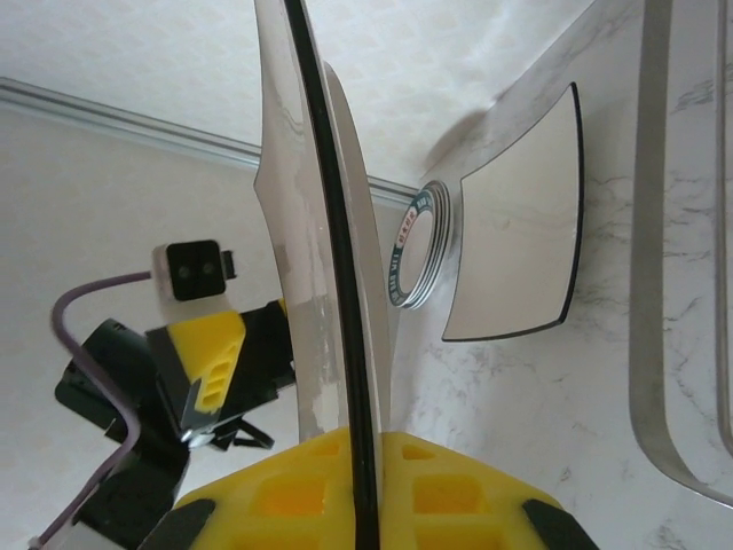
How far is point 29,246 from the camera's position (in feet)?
2.402

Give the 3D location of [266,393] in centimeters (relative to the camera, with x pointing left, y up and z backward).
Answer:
(6.7, -7.7, -30.2)

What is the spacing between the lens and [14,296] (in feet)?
2.343

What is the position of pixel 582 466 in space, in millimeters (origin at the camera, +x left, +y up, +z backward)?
(-155, -134, -320)

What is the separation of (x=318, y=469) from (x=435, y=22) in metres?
0.517

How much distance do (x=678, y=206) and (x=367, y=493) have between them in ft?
1.016

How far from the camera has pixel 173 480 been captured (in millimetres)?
340

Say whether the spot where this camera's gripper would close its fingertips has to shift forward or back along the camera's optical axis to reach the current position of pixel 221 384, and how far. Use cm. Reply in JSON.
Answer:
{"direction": "forward", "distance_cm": 16.0}

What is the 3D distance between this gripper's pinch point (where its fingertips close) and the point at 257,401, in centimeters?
22.2

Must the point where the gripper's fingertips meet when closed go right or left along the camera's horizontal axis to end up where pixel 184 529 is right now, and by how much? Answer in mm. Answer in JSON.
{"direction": "left", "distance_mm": 24}

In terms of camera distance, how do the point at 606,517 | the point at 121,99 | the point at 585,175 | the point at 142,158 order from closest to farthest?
the point at 606,517
the point at 585,175
the point at 121,99
the point at 142,158

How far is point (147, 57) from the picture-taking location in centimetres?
61.7

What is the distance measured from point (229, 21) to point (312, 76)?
0.533 meters

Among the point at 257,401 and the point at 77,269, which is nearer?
the point at 257,401

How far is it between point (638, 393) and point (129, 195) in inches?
32.95

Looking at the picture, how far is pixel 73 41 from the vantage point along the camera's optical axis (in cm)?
60.5

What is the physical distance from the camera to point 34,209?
2.439 feet

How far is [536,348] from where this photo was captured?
0.401 m

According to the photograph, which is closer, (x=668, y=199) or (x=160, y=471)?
(x=668, y=199)

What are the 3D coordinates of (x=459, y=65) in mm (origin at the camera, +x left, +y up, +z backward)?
(-113, 256, -540)

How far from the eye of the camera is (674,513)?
0.815 ft

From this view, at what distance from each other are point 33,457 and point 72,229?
1.197ft

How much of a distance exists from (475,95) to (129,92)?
1.768ft

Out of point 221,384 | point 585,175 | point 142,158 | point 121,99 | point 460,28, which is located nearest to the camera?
point 221,384

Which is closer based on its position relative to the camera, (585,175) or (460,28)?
(585,175)

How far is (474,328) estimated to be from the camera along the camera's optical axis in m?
0.486

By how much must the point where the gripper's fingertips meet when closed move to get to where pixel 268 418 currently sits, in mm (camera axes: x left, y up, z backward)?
(172, -210, -696)
